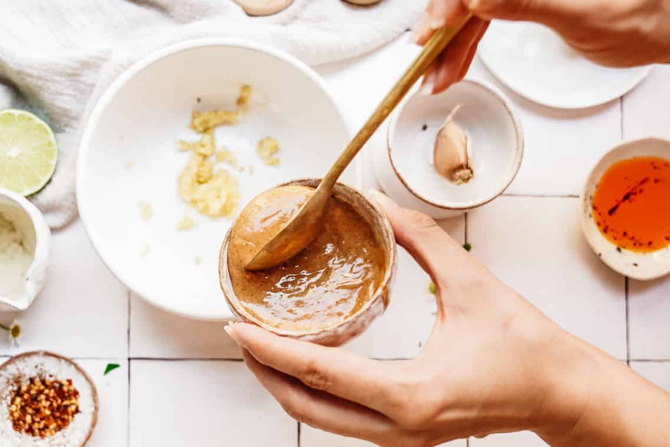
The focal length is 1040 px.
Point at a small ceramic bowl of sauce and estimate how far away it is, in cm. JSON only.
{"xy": [317, 271], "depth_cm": 50.7}
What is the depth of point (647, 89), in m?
0.65
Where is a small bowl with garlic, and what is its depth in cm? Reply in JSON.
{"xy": [453, 148], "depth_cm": 59.7}
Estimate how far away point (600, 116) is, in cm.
64.5
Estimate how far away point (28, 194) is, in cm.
62.2
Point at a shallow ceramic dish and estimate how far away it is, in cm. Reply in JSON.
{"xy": [156, 161], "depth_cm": 63.3}
